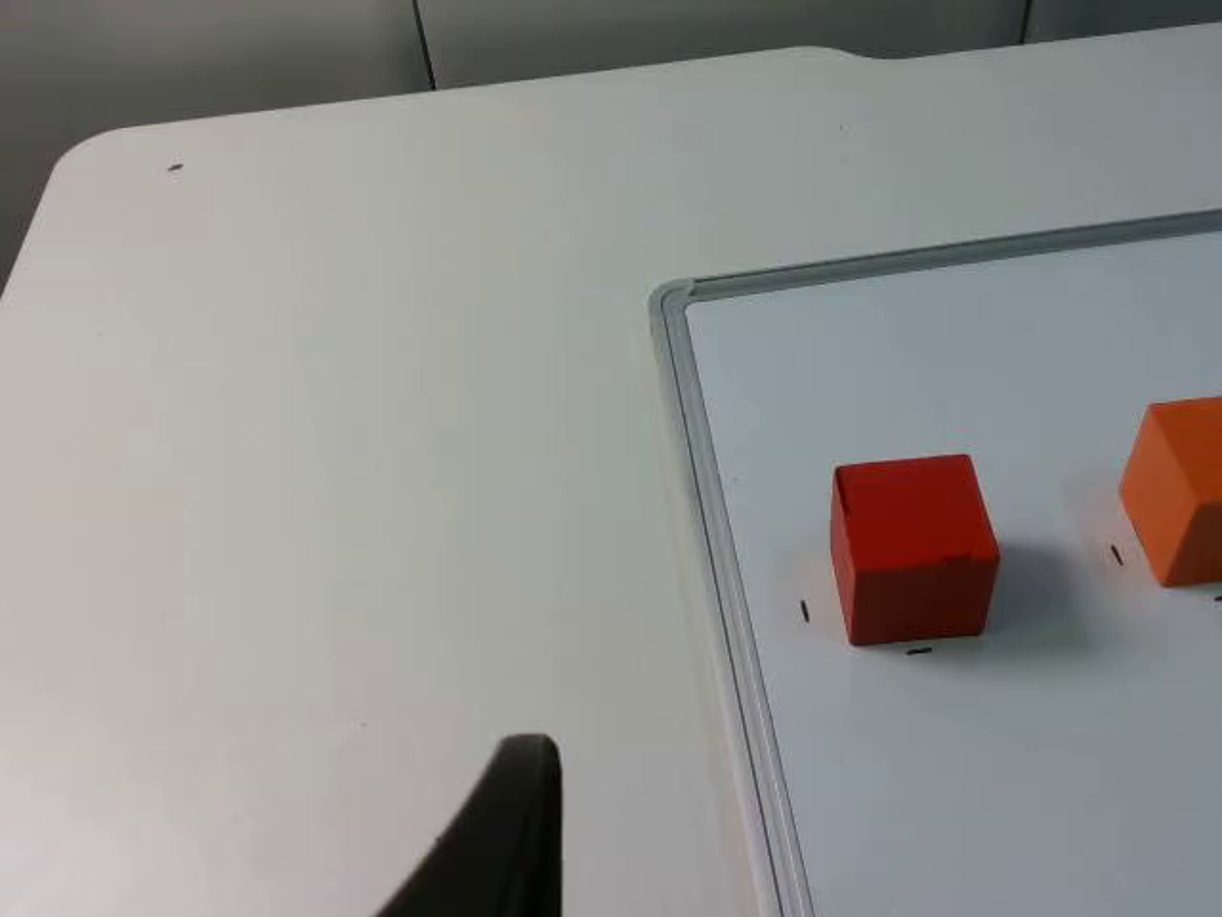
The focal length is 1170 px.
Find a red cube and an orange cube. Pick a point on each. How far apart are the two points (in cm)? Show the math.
Red cube: pixel (913, 545), depth ≈ 41.2 cm
Orange cube: pixel (1180, 490), depth ≈ 42.7 cm
Gap in the image plane ≈ 10.2 cm
Depth gap = 42.7 − 41.2 = 1.5 cm
Straight-line distance = √(gap in the image plane² + depth gap²) = √(10.2² + 1.5²) = 10.3 cm
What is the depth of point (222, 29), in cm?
76.8
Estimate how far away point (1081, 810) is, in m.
0.399
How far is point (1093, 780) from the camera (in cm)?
40.6
